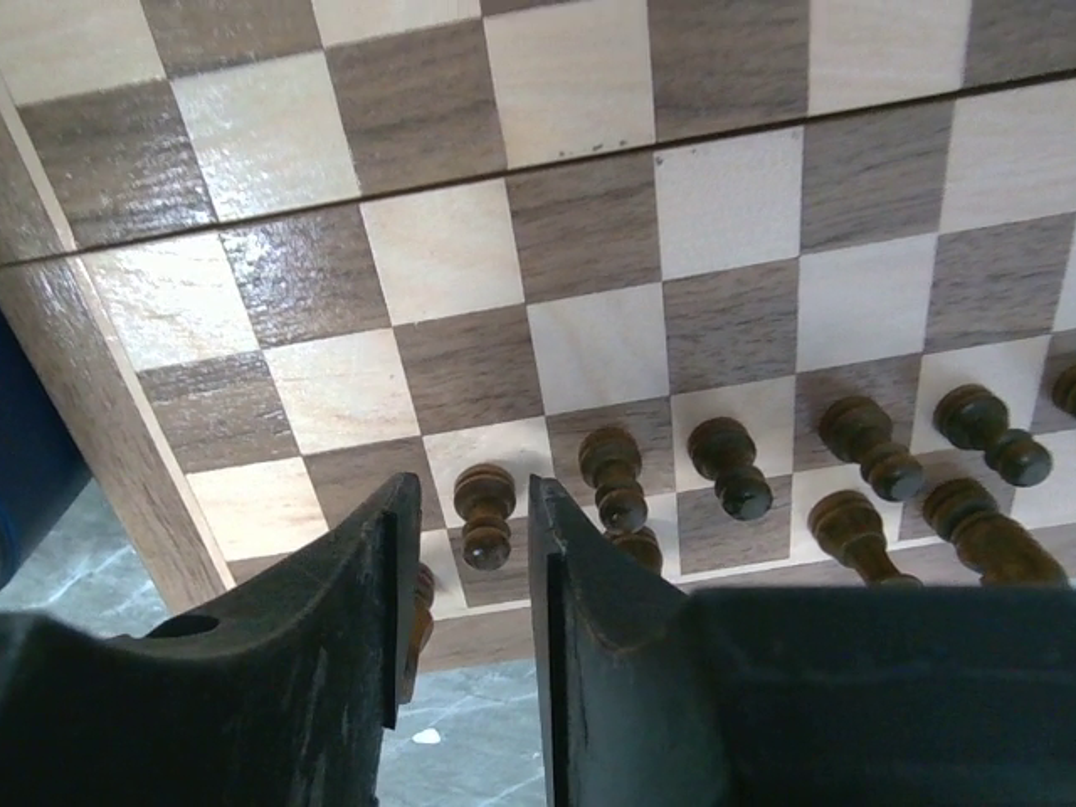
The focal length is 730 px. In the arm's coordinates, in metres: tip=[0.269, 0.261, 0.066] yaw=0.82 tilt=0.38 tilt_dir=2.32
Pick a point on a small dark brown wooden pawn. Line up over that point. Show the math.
Small dark brown wooden pawn: pixel (972, 412)
Going straight down, the gripper lands at: (476, 414)
Gap right in the picture ~ 0.119 m
Gap up in the picture ~ 0.002 m
Picture right, in the arm's axes = (cos(yaw), sin(yaw)) = (cos(0.82), sin(0.82)) = (0.682, 0.731)
Picture up, in the arm's axes = (-sin(yaw), cos(yaw)) = (-0.731, 0.682)
Move = gap right * picture right + gap up * picture up = 0.119 * (0.682, 0.731) + 0.002 * (-0.731, 0.682) = (0.080, 0.088) m
New position = tip + move = (0.269, 0.261) + (0.080, 0.088) = (0.349, 0.349) m
Distance to move = sqrt(0.080**2 + 0.088**2) = 0.119 m
Lined up before moving (within 0.02 m)? 0.119 >= 0.02, so no
